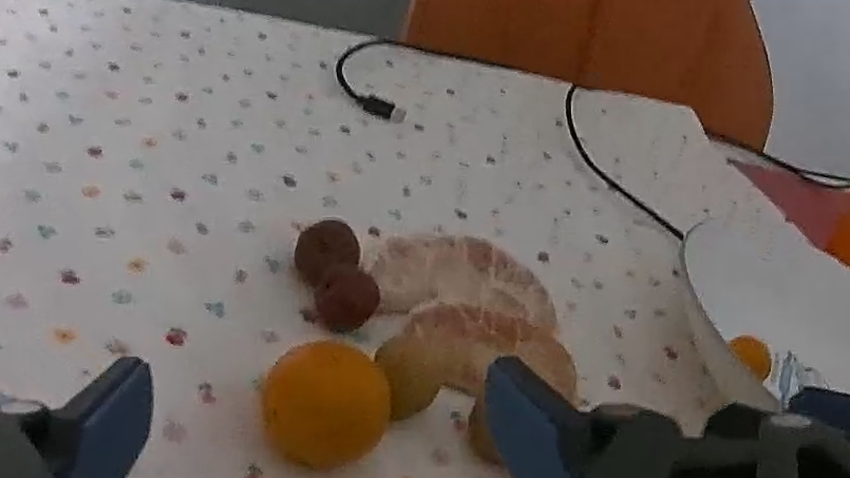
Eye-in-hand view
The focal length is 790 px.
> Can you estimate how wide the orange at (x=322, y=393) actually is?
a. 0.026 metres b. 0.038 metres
b.
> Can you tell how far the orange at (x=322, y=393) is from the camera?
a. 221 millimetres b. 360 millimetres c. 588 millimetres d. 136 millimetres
a.
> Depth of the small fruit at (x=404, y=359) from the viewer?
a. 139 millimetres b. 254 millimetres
b.
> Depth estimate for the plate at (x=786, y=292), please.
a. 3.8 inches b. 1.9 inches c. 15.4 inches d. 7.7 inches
c.
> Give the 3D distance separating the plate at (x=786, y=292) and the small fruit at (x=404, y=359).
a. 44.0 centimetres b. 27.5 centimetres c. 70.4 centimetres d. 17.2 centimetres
b.
